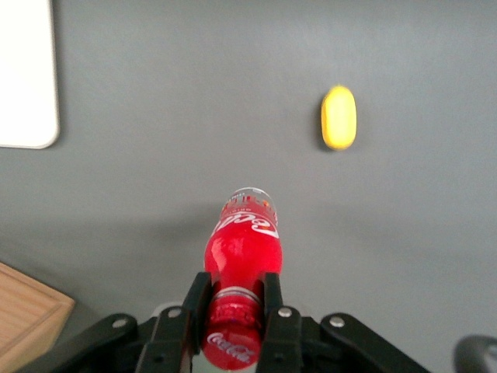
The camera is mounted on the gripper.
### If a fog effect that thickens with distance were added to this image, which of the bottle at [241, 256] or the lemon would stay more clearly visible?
the bottle

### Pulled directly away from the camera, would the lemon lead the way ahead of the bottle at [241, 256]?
yes

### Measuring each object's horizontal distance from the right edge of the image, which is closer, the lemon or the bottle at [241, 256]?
the lemon

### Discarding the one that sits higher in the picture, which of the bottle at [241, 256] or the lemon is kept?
the bottle

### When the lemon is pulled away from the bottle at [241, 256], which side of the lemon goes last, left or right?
left

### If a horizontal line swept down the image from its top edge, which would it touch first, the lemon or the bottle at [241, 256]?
the lemon

